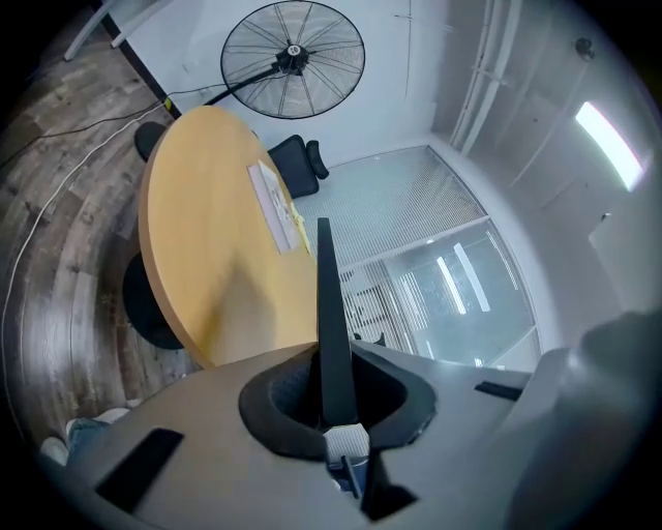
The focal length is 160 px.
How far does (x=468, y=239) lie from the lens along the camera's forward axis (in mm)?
1044

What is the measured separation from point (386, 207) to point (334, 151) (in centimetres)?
79.0

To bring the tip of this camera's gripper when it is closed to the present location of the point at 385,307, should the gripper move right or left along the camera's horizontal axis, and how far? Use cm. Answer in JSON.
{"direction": "right", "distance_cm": 35.3}

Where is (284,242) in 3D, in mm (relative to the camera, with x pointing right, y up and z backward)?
(-133, 59, -428)

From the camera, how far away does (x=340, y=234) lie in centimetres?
119.4

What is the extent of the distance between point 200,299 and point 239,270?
3.69 inches

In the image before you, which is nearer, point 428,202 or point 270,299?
point 270,299

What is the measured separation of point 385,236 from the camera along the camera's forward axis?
3.740 ft

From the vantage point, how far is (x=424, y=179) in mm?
1264

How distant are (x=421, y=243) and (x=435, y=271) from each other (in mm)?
235

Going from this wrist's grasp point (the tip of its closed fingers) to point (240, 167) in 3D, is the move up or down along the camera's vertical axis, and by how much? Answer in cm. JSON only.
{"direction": "up", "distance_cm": 29.0}

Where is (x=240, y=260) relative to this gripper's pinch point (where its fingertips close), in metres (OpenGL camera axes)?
(-0.159, 0.059, -0.126)

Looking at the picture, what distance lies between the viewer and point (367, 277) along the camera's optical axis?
3.568 ft

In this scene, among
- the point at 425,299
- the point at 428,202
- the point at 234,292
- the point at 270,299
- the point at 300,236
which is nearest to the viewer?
the point at 234,292

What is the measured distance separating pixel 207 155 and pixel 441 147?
7.367 ft

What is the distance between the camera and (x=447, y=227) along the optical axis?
1.090 m

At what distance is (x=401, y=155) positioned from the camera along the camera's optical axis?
4.588 ft

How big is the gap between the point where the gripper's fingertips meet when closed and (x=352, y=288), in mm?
988

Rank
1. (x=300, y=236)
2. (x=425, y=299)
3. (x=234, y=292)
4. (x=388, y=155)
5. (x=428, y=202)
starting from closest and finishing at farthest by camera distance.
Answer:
(x=234, y=292), (x=300, y=236), (x=425, y=299), (x=428, y=202), (x=388, y=155)

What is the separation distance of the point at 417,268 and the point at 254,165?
1.124 m

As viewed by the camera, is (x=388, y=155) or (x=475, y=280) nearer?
(x=475, y=280)

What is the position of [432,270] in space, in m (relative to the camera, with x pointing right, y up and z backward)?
(0.738, -0.053, -1.029)

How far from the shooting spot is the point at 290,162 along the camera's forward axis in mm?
1097

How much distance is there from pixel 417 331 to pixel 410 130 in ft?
6.707

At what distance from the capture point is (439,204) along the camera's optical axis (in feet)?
3.817

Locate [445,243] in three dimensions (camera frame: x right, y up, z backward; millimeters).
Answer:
(891, 156, -1069)

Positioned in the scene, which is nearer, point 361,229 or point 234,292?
point 234,292
